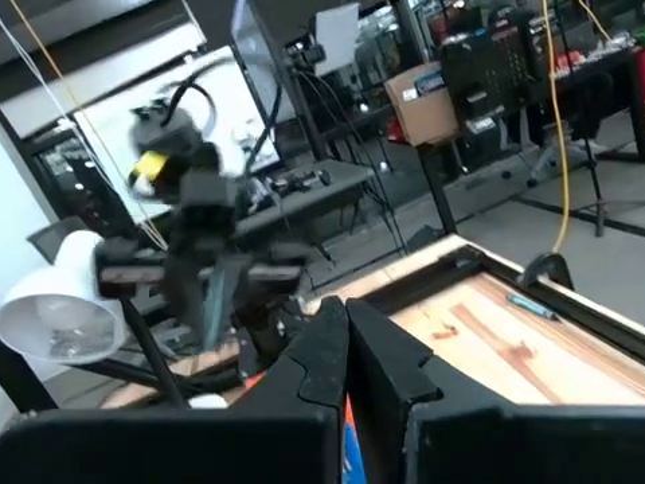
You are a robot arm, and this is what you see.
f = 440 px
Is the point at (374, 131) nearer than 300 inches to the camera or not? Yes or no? Yes.
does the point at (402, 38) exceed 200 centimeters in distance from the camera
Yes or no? Yes.
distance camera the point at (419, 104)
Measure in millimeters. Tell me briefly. The point at (419, 104) lies at roughly 2267 millimeters from the camera.
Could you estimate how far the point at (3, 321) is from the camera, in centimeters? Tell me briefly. The camera is separated from the point at (3, 321) by 44.3 centimeters.
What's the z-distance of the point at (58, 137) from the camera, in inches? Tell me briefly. The point at (58, 137) is at a depth of 125.7 inches.
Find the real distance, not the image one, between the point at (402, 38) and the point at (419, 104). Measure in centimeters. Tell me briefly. The point at (419, 104) lies at a distance from the point at (402, 38) of about 154.4 centimeters.
